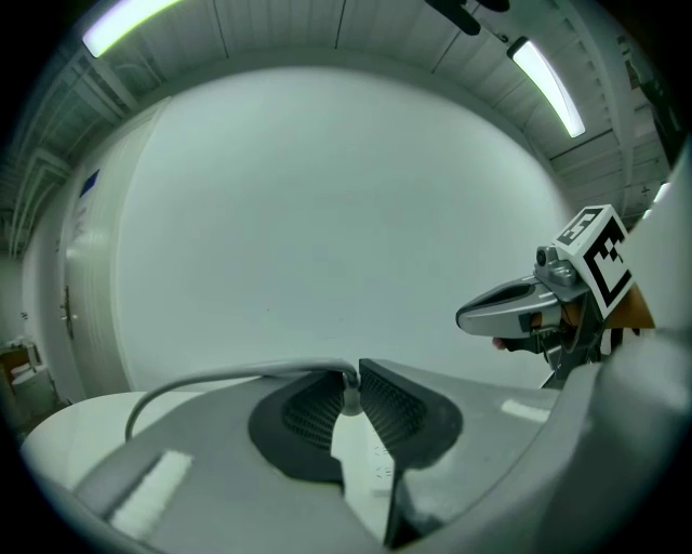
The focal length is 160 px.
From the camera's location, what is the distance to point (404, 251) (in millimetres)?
471

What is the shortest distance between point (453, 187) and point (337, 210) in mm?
468

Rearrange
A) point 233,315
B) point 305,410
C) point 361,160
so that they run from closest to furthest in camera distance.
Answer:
point 305,410 < point 233,315 < point 361,160

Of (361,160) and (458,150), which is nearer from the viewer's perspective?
(361,160)

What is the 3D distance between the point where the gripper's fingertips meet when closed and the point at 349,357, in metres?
0.37

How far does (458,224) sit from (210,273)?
81.6cm

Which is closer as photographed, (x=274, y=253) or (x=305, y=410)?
(x=305, y=410)

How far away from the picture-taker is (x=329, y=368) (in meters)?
0.09

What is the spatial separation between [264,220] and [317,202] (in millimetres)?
154

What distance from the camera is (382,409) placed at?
8.1 centimetres

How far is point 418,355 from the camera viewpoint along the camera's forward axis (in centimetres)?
46.3

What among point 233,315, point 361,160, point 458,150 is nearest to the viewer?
point 233,315

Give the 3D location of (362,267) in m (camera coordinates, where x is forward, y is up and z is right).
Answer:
(0.449, 0.025, 0.045)

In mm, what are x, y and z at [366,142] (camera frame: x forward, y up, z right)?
(463, 461, 66)

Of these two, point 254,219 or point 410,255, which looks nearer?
point 254,219

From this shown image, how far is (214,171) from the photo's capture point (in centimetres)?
37.5

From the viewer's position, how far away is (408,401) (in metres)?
0.06

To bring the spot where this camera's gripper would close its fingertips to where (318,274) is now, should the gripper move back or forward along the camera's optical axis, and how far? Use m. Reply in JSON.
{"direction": "forward", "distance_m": 0.318}

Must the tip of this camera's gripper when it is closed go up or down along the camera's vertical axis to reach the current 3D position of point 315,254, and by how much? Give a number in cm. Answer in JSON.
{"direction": "up", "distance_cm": 11.3}

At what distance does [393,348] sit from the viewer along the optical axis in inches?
17.81

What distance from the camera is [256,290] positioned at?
398 mm

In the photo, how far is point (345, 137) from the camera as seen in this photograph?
1.480ft

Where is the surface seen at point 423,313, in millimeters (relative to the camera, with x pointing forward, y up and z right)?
(472, -113, 237)

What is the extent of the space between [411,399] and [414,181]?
608mm

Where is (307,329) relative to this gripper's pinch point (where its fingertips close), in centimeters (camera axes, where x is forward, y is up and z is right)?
(30.9, -8.8, -11.2)

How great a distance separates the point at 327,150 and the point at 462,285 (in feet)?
2.08

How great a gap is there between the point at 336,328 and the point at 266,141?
0.62 metres
